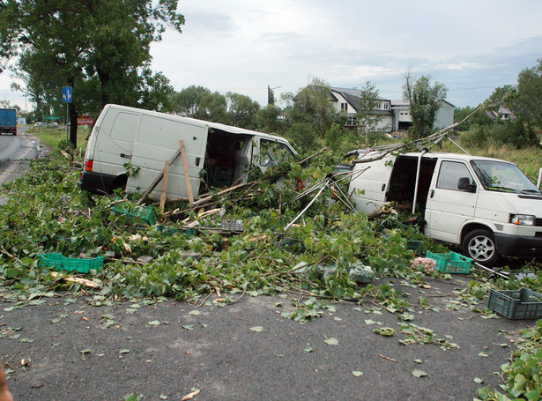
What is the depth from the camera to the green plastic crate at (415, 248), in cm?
759.4
